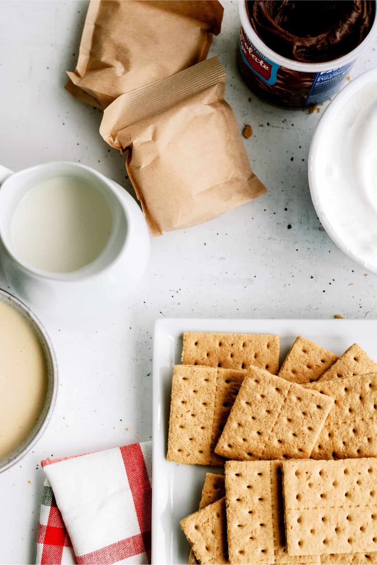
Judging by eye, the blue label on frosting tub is 0.49 meters from the camera.
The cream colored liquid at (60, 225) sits 0.48 meters from the camera.
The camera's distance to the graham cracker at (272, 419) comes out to 0.49 meters.
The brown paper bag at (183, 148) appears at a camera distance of 0.51 meters.
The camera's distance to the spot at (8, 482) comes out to 0.53 meters.
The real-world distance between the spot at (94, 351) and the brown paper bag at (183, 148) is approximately 0.15 meters.
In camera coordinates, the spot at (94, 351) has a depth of 0.54 meters.
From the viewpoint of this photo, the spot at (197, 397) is 0.50 meters away.
